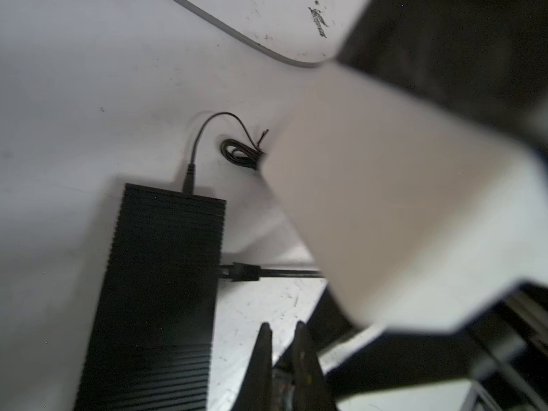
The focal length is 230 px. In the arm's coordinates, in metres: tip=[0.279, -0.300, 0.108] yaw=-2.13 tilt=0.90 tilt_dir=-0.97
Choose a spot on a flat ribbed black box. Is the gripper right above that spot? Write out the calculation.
Flat ribbed black box: pixel (160, 284)
Going straight down, the gripper lands at: (221, 313)
Gap right in the picture ≈ -0.045 m
Gap up in the picture ≈ 0.019 m
Picture right, in the arm's axes = (cos(yaw), sin(yaw)) = (cos(-2.13), sin(-2.13)) = (-0.531, -0.848)
Picture up, in the arm's axes = (-sin(yaw), cos(yaw)) = (0.848, -0.531)
Move = gap right × picture right + gap up × picture up = -0.045 × (-0.531, -0.848) + 0.019 × (0.848, -0.531) = (0.040, 0.028) m
New position = tip + move = (0.279, -0.300) + (0.040, 0.028) = (0.319, -0.272) m
Length of the move = √(0.040² + 0.028²) = 0.049 m
Lined up (within 0.02 m)? 0.049 ≥ 0.02, so no
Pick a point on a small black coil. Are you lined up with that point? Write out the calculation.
Small black coil: pixel (238, 152)
Going straight down, the gripper lands at: (221, 313)
Gap right in the picture ≈ 0.005 m
Gap up in the picture ≈ 0.127 m
Picture right, in the arm's axes = (cos(yaw), sin(yaw)) = (cos(-2.13), sin(-2.13)) = (-0.531, -0.848)
Picture up, in the arm's axes = (-sin(yaw), cos(yaw)) = (0.848, -0.531)
Move = gap right × picture right + gap up × picture up = 0.005 × (-0.531, -0.848) + 0.127 × (0.848, -0.531) = (0.105, -0.072) m
New position = tip + move = (0.279, -0.300) + (0.105, -0.072) = (0.384, -0.372) m
Length of the move = √(0.105² + (-0.072)²) = 0.127 m
Lined up (within 0.02 m)? 0.127 ≥ 0.02, so no
